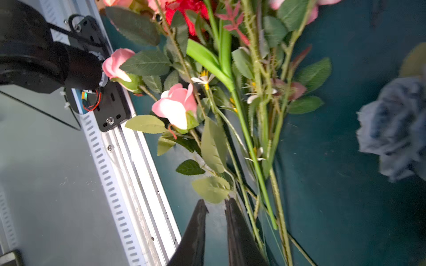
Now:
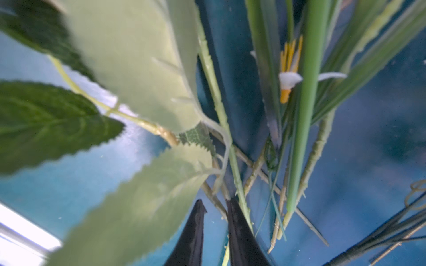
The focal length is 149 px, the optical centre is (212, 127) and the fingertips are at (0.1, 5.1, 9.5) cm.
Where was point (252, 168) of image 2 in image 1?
[256, 200]
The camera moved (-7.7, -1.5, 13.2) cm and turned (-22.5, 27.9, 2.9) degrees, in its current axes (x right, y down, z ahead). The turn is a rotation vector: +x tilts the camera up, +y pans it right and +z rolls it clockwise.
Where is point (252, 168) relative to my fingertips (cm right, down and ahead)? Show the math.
In image 1: (256, 200)
Lens distortion: small
Corrected for the turn = (256, 200) rotated by (22.5, -27.9, -2.9) degrees = (182, 134)
Disparity in x = 182 − 252 = -70 px
Pixels from centre = 182 − 212 = -30 px
Depth = (focal length × move right − pixels from centre × move ahead) / disparity = (149 × (-7.7) − (-30) × 13.2) / (-70) = (-1147.3 − (-396)) / (-70) = -751.3 / (-70) = 10.7 cm
Right of the camera ≈ 2.9 cm
Down from the camera ≈ 2.8 cm
From the fingertips = (right, down, depth) − fingertips = (2.9, 2.8, 10.7) − (0.1, 5.1, 9.5) = (2.8, -2.3, 1.2) cm
Between the fingers? no
